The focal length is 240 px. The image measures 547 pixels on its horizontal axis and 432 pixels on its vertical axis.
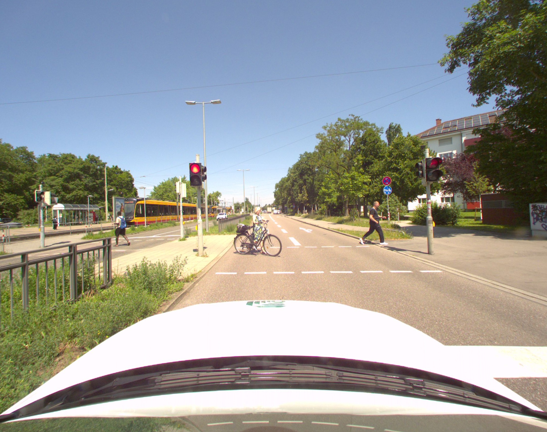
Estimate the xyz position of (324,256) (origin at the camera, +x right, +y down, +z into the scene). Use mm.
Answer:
(1611, 1285, 7902)

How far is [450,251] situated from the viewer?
26.7 ft

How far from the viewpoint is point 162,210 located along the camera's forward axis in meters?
32.9

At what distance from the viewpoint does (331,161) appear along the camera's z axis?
31759mm

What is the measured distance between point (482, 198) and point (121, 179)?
72.1 m

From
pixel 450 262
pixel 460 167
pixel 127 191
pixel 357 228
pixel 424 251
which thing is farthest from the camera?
pixel 127 191

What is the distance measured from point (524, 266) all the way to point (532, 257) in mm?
1064

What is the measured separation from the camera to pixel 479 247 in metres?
8.28

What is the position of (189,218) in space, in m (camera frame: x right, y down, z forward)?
(-15.97, 0.50, 44.45)

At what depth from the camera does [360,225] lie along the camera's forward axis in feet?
63.2

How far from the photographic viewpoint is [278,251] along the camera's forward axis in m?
8.01

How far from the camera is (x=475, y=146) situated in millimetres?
12470

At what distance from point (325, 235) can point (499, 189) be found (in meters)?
9.74

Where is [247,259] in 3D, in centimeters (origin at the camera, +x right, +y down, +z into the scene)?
(-86, 139, 783)

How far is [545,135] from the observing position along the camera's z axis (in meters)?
10.4

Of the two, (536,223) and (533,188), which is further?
(533,188)

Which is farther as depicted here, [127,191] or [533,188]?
[127,191]

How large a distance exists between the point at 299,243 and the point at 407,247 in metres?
4.17

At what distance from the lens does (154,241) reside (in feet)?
43.4

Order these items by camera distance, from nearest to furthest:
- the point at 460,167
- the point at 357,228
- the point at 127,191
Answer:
the point at 357,228, the point at 460,167, the point at 127,191

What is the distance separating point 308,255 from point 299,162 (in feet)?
187

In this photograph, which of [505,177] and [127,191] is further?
[127,191]

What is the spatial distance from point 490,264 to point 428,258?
136 cm
